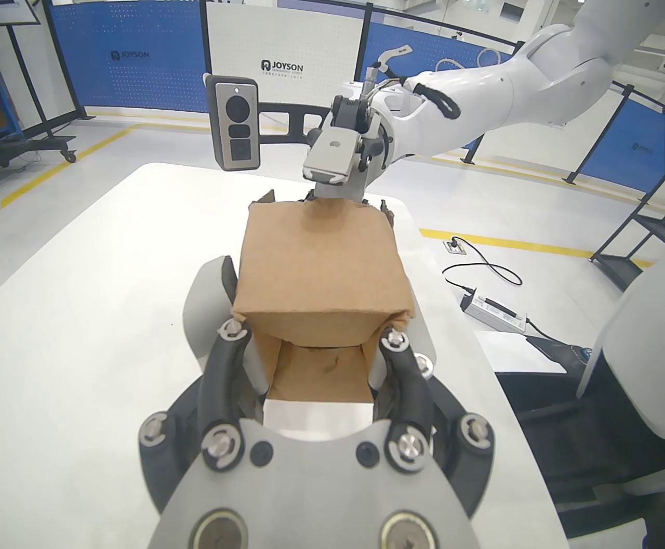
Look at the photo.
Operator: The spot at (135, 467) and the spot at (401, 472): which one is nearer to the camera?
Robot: Going with the spot at (401, 472).
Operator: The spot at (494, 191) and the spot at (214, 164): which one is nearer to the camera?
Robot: Going with the spot at (214, 164).
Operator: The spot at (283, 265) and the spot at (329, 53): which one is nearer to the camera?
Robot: Going with the spot at (283, 265).
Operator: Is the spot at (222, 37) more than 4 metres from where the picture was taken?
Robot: No
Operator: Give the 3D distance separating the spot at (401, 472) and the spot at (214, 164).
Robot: Straight line: 2.36 metres.
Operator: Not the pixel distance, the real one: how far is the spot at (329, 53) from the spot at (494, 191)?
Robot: I'd say 2.03 metres.
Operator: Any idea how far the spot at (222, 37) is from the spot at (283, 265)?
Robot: I get 3.08 metres.
